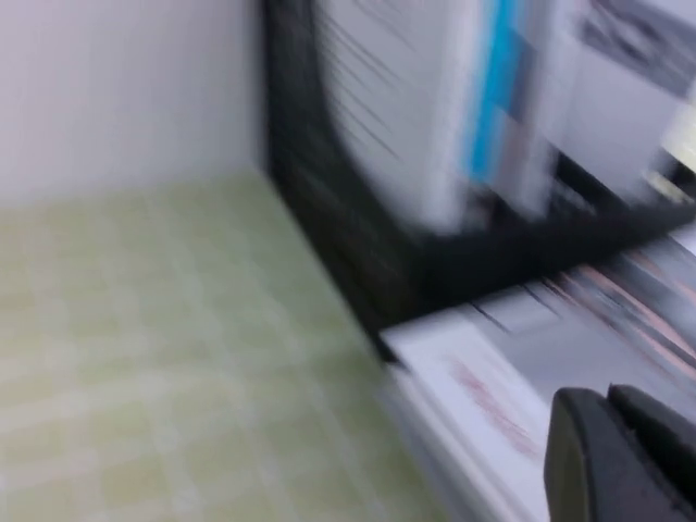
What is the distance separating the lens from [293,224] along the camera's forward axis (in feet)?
1.787

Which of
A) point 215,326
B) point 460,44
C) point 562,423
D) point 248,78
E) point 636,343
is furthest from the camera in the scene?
point 248,78

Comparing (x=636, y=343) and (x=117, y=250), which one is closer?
(x=636, y=343)

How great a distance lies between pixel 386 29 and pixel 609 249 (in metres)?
0.207

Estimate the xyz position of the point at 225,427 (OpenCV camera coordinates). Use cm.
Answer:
(-7.3, 9.4, 38.8)

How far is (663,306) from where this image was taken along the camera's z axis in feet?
1.317

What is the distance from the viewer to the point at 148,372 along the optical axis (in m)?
0.412

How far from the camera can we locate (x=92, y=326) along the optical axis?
43.5 cm

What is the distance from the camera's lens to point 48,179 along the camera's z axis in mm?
529

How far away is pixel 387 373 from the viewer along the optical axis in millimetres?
436

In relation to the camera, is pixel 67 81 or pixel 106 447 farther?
pixel 67 81

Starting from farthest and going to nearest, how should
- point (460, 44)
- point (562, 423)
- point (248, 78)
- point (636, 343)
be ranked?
1. point (248, 78)
2. point (636, 343)
3. point (460, 44)
4. point (562, 423)

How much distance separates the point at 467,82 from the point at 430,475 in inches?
8.27

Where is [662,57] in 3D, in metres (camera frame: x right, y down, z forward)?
(0.216, -0.146, 0.463)

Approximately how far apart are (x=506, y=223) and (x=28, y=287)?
0.319 meters

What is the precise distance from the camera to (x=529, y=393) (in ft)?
1.099

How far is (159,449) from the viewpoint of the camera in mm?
372

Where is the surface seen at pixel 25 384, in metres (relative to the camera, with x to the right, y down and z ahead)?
(-0.192, 0.069, 0.394)

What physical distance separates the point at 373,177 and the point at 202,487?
0.673 ft

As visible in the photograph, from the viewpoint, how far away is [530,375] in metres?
0.345

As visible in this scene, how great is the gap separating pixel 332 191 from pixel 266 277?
0.281 feet

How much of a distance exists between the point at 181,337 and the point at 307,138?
0.545 ft

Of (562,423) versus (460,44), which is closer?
(562,423)
